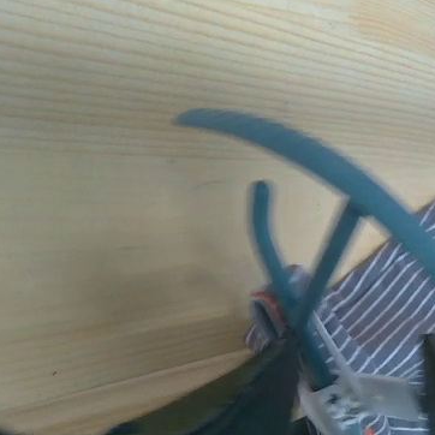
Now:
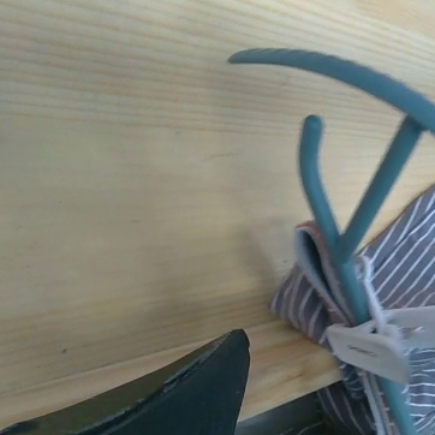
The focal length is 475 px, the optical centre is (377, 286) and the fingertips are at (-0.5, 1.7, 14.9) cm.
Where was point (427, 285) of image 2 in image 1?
[414, 312]
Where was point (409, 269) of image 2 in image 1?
[396, 296]
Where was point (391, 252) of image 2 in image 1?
[377, 279]
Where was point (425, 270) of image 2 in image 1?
[413, 297]
